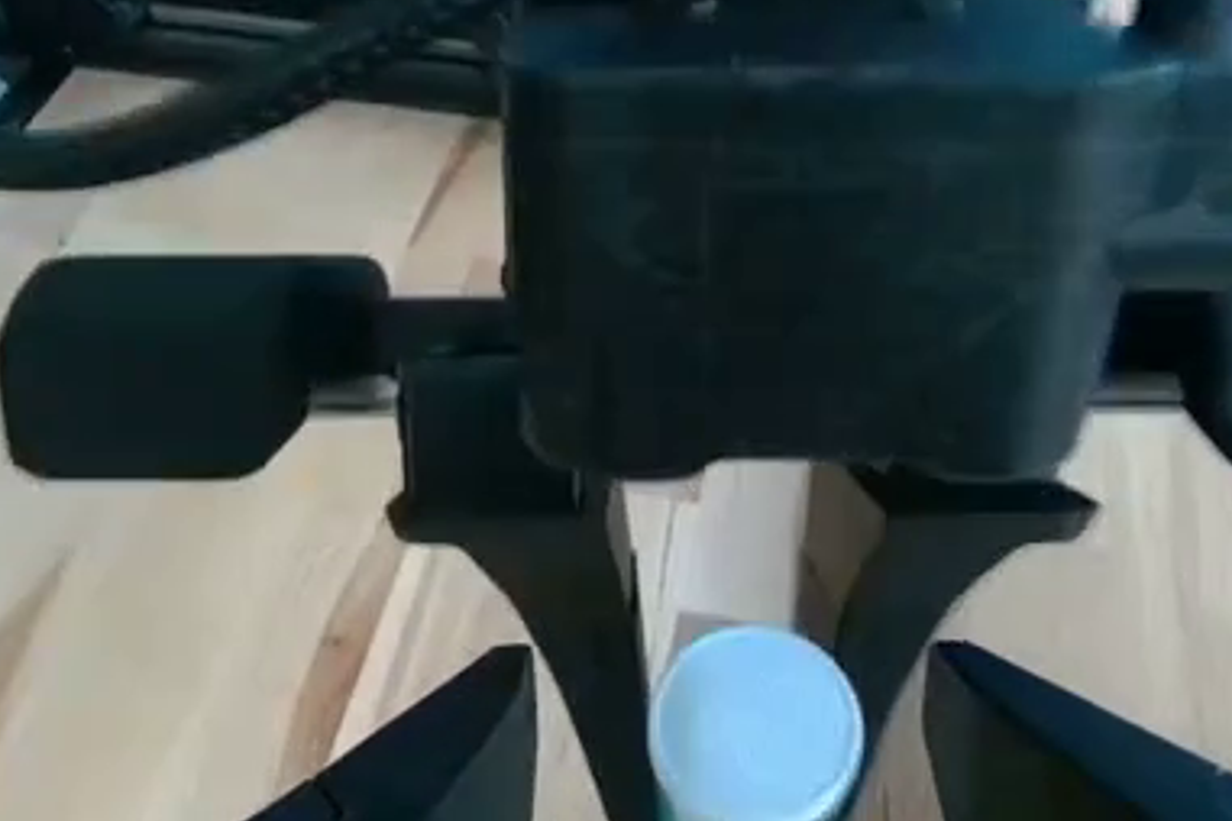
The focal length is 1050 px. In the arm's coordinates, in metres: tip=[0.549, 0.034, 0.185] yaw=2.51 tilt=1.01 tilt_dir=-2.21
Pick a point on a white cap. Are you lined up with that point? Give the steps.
White cap: pixel (751, 712)
Spot straight below the gripper: (749, 682)
Error right in the picture: about 0.002 m
Error up in the picture: about 0.005 m, ignoring height (the point only appears below the landing spot because of the viewpoint)
Picture right, in the arm's axes = (cos(yaw), sin(yaw)) = (cos(2.51), sin(2.51)) = (-0.807, 0.590)
Picture up, in the arm's axes = (-sin(yaw), cos(yaw)) = (-0.590, -0.807)
Move = error right * picture right + error up * picture up = 0.002 * (-0.807, 0.590) + 0.005 * (-0.590, -0.807) = (-0.005, -0.003) m
New position = tip + move = (0.549, 0.034) + (-0.005, -0.003) = (0.544, 0.031) m
Distance to move = sqrt((-0.005)^2 + (-0.003)^2) = 0.006 m
Lined up (within 0.02 m)? 0.006 < 0.02, so yes
